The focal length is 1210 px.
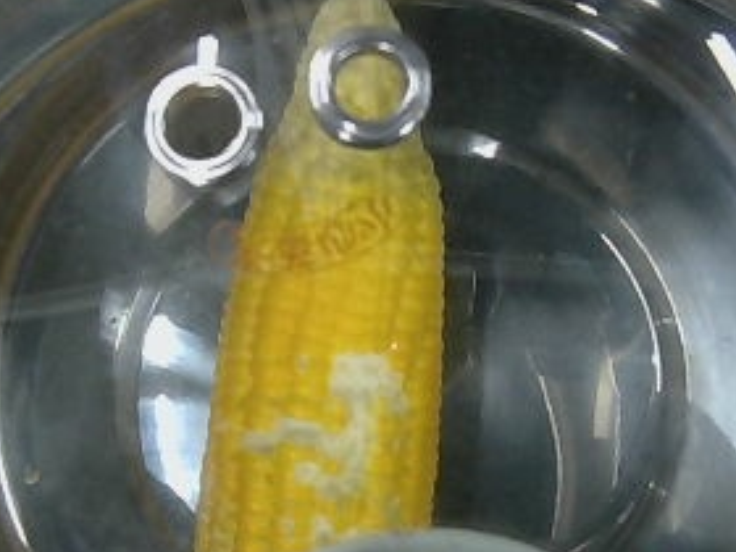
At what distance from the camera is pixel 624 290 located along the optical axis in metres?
0.280

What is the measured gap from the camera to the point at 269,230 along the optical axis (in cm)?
23.4

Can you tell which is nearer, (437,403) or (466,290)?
(437,403)

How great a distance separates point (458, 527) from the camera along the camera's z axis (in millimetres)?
292

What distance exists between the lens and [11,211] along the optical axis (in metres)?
0.240

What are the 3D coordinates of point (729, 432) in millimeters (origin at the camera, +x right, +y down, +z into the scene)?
(82, 36, 275)

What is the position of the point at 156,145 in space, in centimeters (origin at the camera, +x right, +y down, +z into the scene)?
(-4.3, -2.6, 24.7)

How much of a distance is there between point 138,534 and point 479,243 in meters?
0.107

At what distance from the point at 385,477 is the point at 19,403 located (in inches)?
3.54

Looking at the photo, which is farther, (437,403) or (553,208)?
(553,208)

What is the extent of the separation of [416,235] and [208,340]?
0.222ft

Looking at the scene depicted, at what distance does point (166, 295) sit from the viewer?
27.8 centimetres

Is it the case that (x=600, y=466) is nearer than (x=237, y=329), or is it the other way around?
(x=237, y=329)

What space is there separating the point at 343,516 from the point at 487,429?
2.61 inches

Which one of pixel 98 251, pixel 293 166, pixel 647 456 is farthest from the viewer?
pixel 647 456

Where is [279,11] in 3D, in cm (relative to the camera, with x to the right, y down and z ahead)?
(-1.5, -4.5, 21.2)

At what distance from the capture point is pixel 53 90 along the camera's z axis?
20.8cm

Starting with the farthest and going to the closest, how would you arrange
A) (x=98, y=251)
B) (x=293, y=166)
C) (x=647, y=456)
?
1. (x=647, y=456)
2. (x=98, y=251)
3. (x=293, y=166)

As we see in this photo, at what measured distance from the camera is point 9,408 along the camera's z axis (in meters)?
0.271

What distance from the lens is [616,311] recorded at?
28.2 cm

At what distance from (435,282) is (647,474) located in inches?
3.29

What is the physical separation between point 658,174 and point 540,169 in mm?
26

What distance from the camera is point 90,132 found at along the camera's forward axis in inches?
9.19
